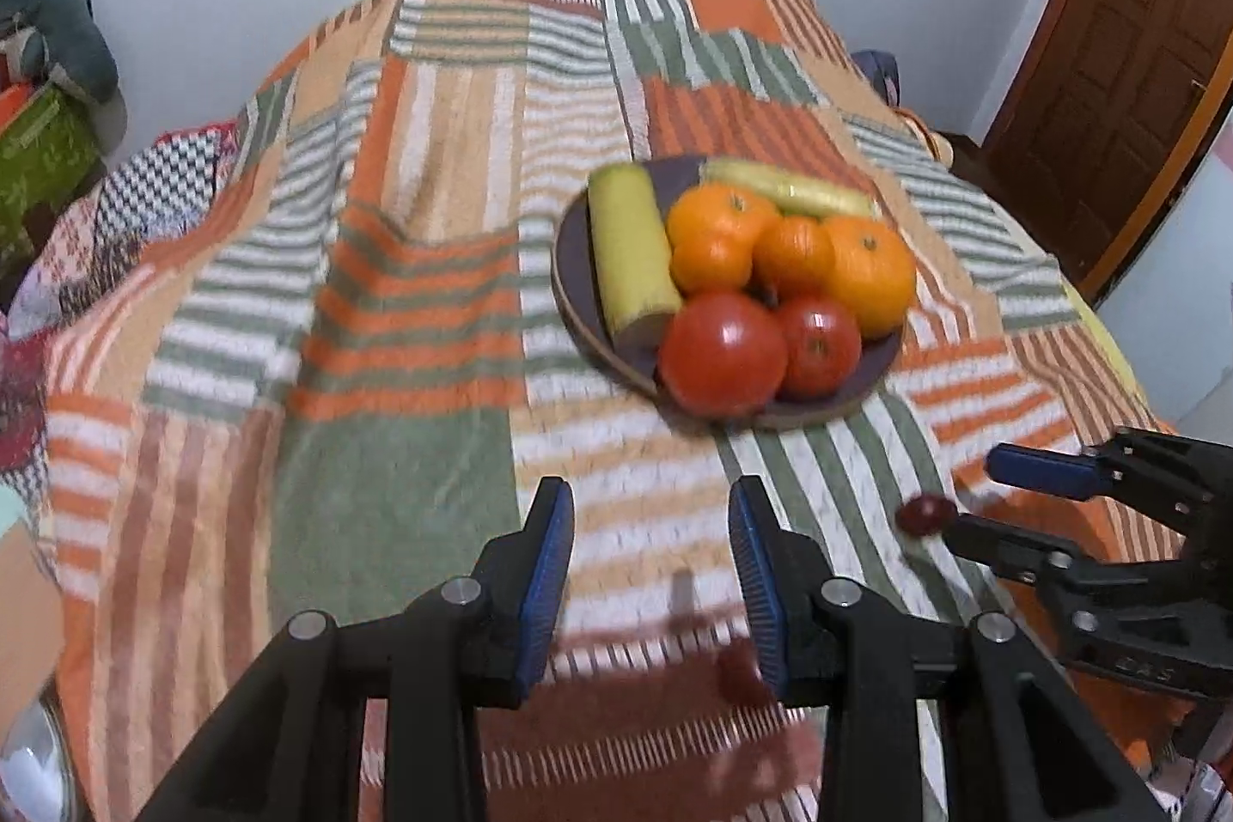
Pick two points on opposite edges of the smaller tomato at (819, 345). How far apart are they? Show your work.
Physical size ≈ 4.3 cm
Opposite edges: (815, 297), (824, 397)
Size in pixels = √((824 - 815)² + (397 - 297)²) = 100 px
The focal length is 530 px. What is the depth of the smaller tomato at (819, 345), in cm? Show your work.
Depth = focal length × physical size / size in pixels = 530 × 4.3 / 100 = 22.8 cm
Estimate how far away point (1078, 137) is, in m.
1.349
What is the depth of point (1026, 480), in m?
0.175
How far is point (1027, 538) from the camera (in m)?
0.137
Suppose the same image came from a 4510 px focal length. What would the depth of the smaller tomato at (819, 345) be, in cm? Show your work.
Depth = focal length × physical size / size in pixels = 4510 × 4.3 / 100 = 193.9 cm
